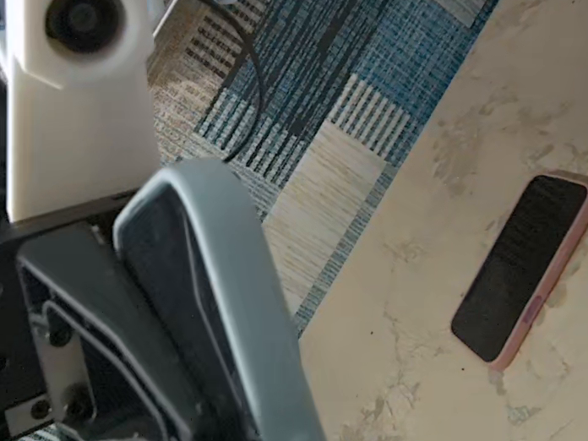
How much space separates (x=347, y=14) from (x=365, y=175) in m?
0.211

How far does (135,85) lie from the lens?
0.541ft

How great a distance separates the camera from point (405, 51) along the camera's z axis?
2.580 ft

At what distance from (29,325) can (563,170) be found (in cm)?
44.2

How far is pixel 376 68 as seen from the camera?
2.572 ft

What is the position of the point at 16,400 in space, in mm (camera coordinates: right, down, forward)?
(-91, 53, 189)

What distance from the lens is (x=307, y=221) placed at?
819 millimetres

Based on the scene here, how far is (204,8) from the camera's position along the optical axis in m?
0.717

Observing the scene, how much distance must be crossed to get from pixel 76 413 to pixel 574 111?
1.586ft

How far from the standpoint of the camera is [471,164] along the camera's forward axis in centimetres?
61.5

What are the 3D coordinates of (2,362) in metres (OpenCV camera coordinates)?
(-0.095, 0.042, 0.187)

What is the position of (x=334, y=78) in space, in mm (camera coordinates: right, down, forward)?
(56, -186, 776)

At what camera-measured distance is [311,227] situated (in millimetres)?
823

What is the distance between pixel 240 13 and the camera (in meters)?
0.729

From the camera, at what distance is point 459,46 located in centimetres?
80.3

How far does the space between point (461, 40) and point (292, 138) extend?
276 millimetres

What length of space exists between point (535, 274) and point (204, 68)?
47.5cm
